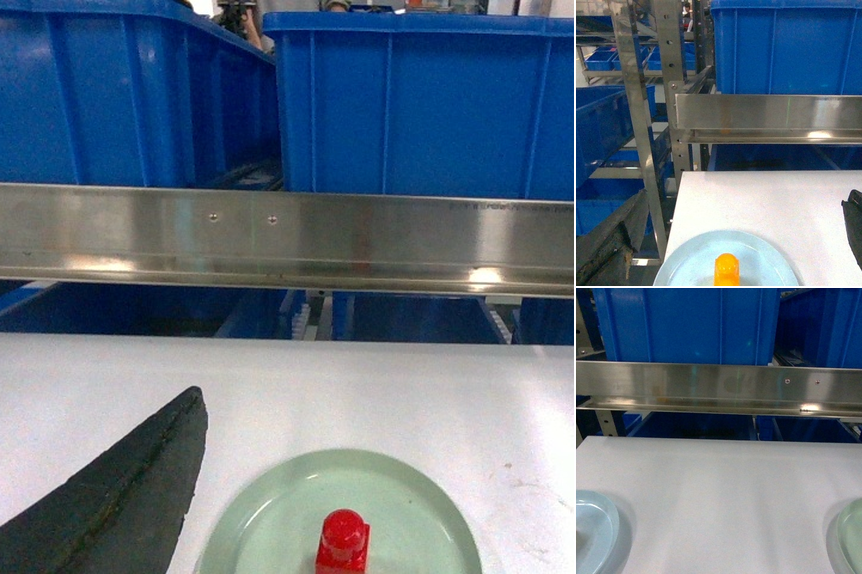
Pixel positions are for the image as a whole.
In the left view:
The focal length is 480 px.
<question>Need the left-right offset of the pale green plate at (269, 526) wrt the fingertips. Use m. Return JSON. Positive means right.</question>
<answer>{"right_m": -0.076}</answer>
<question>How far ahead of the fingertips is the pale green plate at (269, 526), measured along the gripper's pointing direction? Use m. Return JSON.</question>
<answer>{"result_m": 0.139}</answer>
